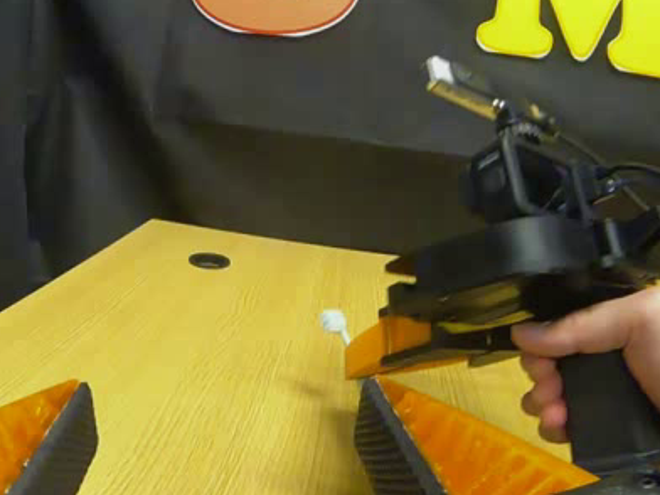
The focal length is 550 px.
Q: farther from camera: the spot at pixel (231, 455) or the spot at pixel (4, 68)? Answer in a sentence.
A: Comparing the spot at pixel (4, 68) and the spot at pixel (231, 455), the more distant object is the spot at pixel (4, 68).
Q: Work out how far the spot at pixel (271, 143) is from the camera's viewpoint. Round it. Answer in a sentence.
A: The distance between the lens and the spot at pixel (271, 143) is 30in.
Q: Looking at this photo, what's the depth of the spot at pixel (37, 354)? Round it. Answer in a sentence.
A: Seen from the camera, the spot at pixel (37, 354) lies at a depth of 15in.
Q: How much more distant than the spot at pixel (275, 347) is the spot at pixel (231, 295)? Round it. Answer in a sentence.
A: Depth-wise, the spot at pixel (231, 295) exceeds the spot at pixel (275, 347) by 4in.
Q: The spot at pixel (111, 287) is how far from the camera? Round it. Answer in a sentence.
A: Relative to the camera, the spot at pixel (111, 287) sits at a depth of 21in.
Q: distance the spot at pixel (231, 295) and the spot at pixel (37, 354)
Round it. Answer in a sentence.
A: A straight line from the spot at pixel (231, 295) to the spot at pixel (37, 354) would be 9in long.
